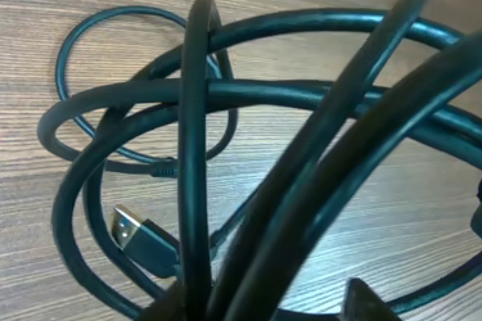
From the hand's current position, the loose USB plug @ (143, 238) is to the left.
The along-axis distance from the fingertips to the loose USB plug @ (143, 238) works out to five centimetres.
